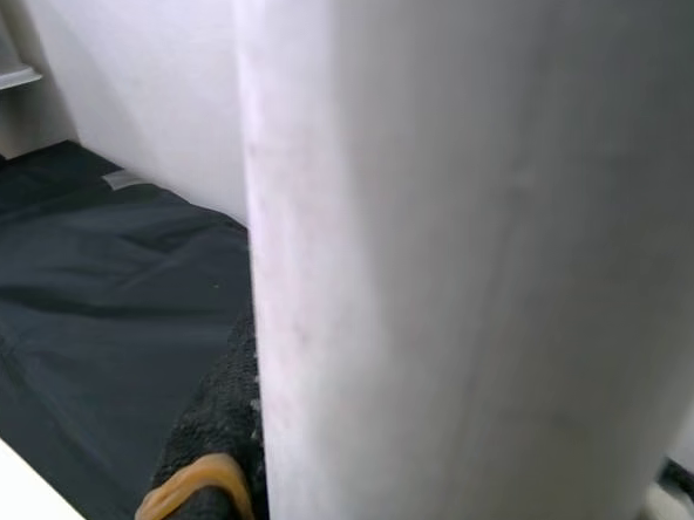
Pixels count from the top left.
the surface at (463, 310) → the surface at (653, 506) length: 4.0 cm.
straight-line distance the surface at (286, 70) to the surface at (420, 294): 2.8 cm.
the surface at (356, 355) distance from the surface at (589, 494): 3.4 cm.
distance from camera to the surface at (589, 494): 5.8 cm.
